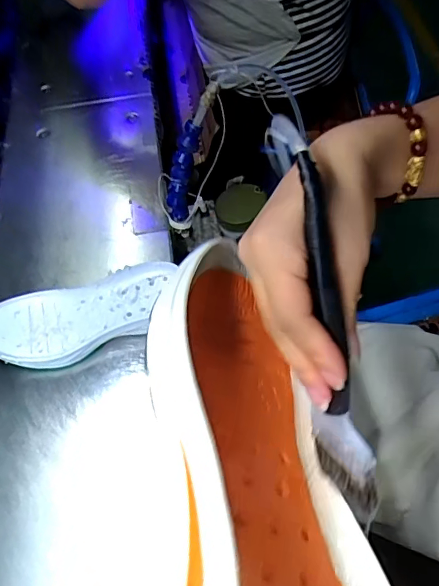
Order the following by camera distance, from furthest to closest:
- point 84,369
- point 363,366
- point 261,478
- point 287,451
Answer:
1. point 84,369
2. point 363,366
3. point 287,451
4. point 261,478

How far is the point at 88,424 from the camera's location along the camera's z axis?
1.448 feet

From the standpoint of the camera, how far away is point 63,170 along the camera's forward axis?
1.972 feet

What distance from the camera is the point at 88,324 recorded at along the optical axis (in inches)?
18.87

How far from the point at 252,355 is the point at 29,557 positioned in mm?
282

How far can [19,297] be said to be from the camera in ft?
1.60

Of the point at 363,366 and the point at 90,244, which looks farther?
the point at 90,244

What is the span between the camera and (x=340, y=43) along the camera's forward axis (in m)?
0.77

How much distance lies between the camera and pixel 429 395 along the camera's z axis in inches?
14.06

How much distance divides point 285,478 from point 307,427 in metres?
0.03

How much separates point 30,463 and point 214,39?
64.7 cm

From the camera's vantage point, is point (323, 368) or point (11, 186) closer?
point (323, 368)

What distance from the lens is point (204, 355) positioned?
24.9cm

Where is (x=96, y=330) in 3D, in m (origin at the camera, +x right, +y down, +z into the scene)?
(-0.129, 0.039, 0.475)

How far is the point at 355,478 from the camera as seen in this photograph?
0.23 meters

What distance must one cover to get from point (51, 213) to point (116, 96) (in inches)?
8.10

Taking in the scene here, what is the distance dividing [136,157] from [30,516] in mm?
441

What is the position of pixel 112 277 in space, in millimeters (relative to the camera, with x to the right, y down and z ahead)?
(-115, -17, 489)

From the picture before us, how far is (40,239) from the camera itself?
544 millimetres

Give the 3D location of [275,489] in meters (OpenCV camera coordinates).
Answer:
(0.027, 0.096, 0.222)

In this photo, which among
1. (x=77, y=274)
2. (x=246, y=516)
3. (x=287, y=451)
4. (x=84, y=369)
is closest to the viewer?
(x=246, y=516)

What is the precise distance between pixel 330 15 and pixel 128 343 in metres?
0.63
